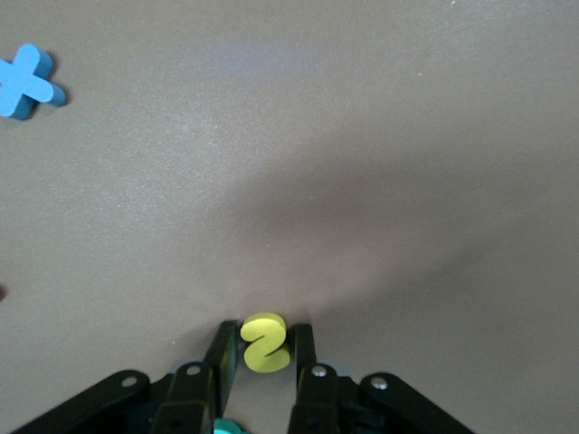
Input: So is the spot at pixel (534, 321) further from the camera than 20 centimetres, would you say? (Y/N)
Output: N
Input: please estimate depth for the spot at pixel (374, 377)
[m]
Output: approx. 0.112 metres
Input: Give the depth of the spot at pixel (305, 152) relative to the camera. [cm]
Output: approx. 14.9 centimetres
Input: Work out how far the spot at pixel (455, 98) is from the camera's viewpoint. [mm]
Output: approx. 147 millimetres
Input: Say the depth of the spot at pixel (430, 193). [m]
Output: approx. 0.151 metres
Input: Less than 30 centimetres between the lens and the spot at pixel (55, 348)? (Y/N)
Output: Y
